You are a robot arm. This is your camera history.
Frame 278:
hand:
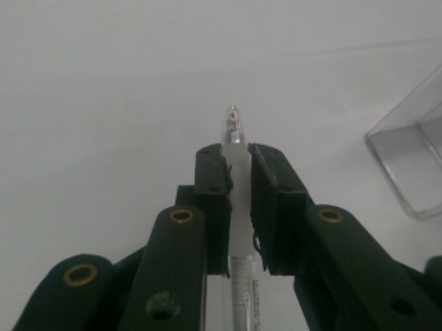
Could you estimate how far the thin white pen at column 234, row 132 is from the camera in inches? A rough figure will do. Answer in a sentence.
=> The thin white pen at column 234, row 132 appears at a camera distance of 4 inches.
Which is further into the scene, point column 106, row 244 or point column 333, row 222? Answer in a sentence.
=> Of point column 106, row 244 and point column 333, row 222, the more remote from the camera is point column 106, row 244.
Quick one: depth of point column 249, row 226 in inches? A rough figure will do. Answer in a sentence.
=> Point column 249, row 226 lies at roughly 4 inches from the camera.
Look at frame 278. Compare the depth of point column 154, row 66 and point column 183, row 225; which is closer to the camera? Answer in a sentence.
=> Looking at point column 154, row 66 and point column 183, row 225, what sits nearer the lens is point column 183, row 225.
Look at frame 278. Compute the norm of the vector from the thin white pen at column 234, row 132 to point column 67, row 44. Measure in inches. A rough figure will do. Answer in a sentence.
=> Between the thin white pen at column 234, row 132 and point column 67, row 44, the distance is 6 inches.
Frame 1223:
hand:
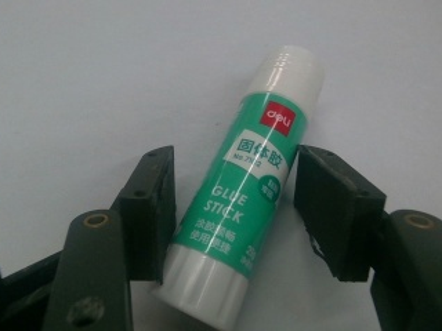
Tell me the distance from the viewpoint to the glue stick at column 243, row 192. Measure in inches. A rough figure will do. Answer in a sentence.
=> The distance from the camera to the glue stick at column 243, row 192 is 3 inches.
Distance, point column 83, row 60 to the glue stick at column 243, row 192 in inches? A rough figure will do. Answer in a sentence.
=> The real-world distance between point column 83, row 60 and the glue stick at column 243, row 192 is approximately 4 inches.
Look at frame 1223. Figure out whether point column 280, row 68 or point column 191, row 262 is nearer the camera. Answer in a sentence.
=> Of point column 191, row 262 and point column 280, row 68, nearest the camera position is point column 191, row 262.
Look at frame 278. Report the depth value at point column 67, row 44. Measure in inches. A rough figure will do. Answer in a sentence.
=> Point column 67, row 44 appears at a camera distance of 7 inches.
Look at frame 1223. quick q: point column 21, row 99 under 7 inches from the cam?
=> yes
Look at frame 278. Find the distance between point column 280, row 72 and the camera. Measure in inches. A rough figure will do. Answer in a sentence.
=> Measured from the camera, point column 280, row 72 is 8 inches away.
